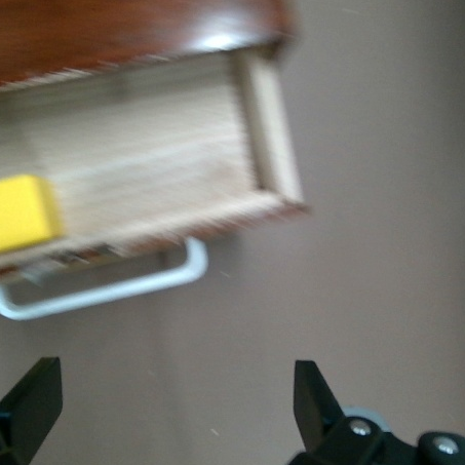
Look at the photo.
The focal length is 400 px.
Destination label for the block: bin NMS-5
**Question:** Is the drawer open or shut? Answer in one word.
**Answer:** Open

**Question:** Tell me the end-effector-frame translation to the yellow block at (13, 214).
**Answer:** left: 125 mm / up: 54 mm / forward: 124 mm

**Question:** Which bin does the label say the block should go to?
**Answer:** The label says the block should go to bin NMS-5.

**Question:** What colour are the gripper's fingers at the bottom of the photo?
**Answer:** The gripper's fingers are black.

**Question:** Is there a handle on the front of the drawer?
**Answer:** Yes, the drawer has a handle on its front.

